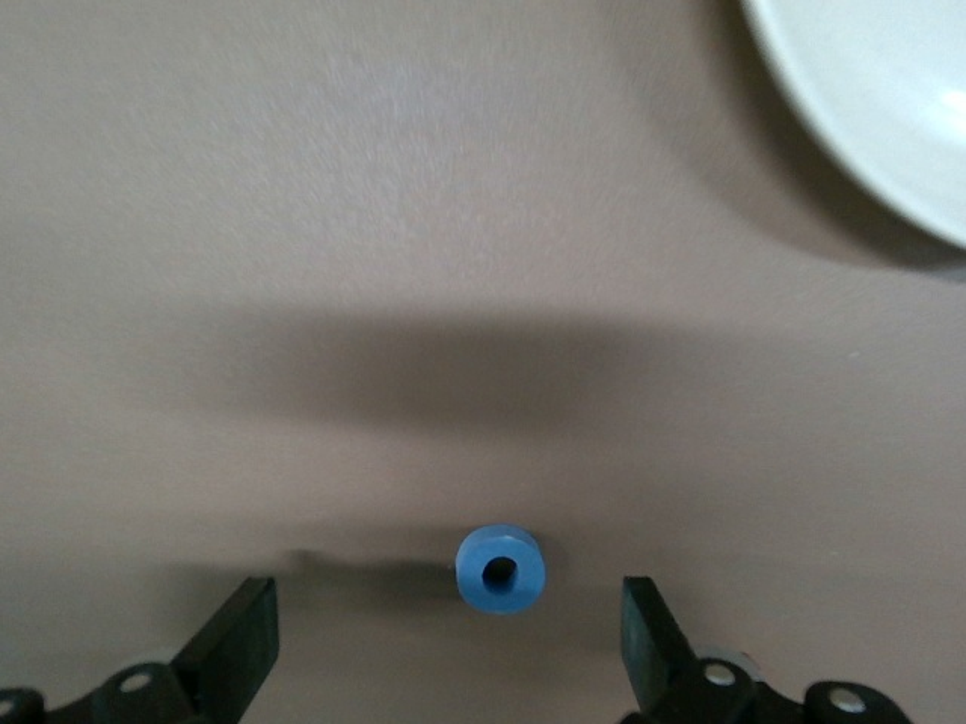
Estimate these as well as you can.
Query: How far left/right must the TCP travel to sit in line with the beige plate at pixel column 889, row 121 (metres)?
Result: right by 0.115
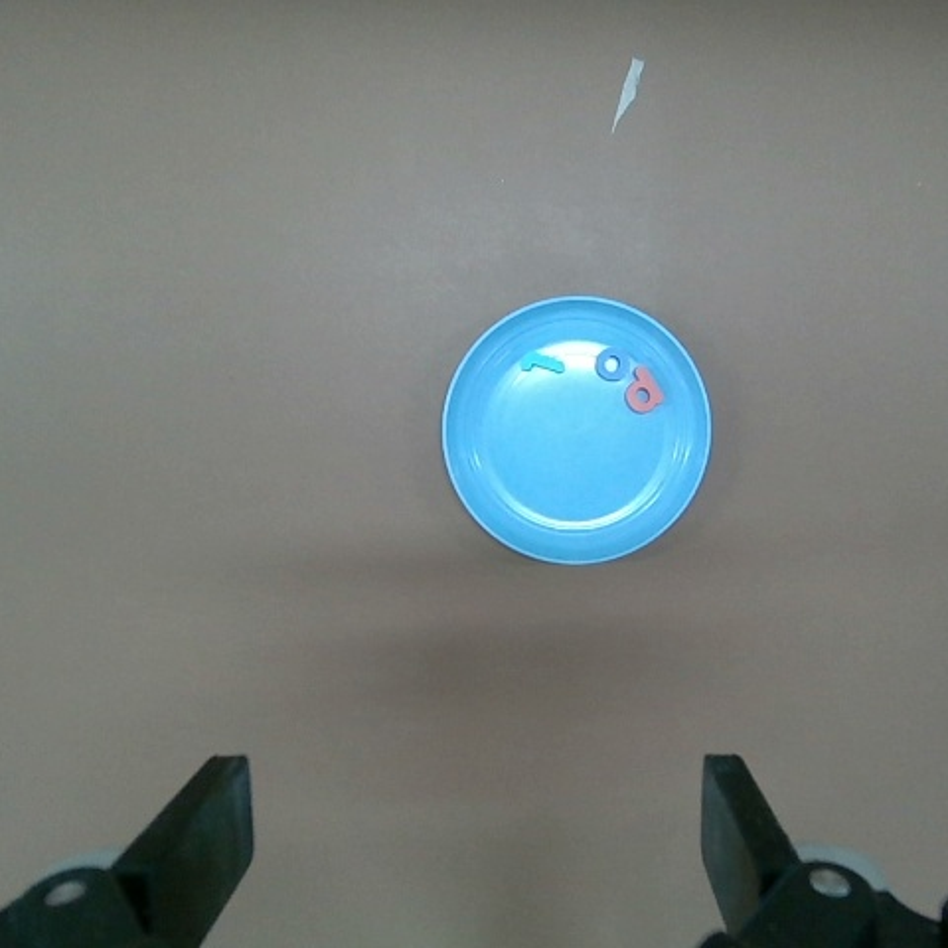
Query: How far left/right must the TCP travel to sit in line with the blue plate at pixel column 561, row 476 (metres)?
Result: right by 0.036
